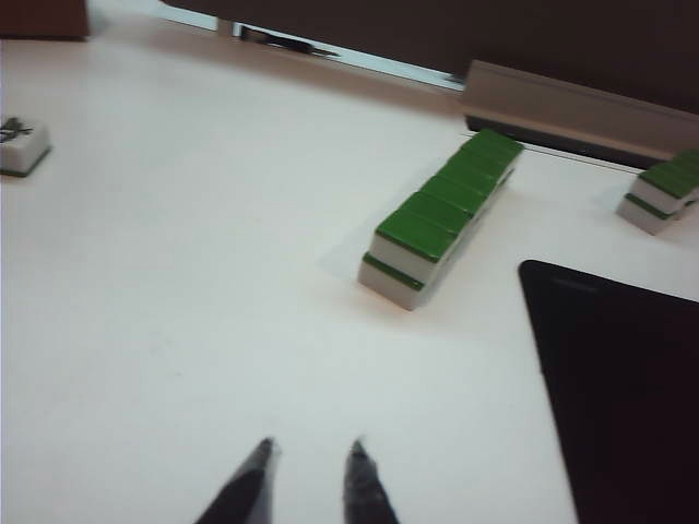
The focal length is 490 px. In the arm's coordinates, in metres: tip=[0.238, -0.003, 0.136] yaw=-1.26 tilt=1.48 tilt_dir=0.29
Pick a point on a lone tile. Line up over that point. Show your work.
Lone tile: pixel (22, 145)
Spot straight below the gripper: below the picture
Offset right in the picture ≈ -0.201 m
Offset up in the picture ≈ 0.250 m
Picture right, in the arm's axes = (cos(yaw), sin(yaw)) = (cos(-1.26), sin(-1.26)) = (0.306, -0.952)
Picture up, in the arm's axes = (-sin(yaw), cos(yaw)) = (0.952, 0.306)
Move = offset right · picture right + offset up · picture up = -0.201 · (0.306, -0.952) + 0.250 · (0.952, 0.306) = (0.176, 0.268) m
New position = tip + move = (0.238, -0.003) + (0.176, 0.268) = (0.414, 0.265) m
Distance to move = √(0.176² + 0.268²) = 0.321 m
Lined up to begin with (within 0.02 m)? 0.321 ≥ 0.02, so no
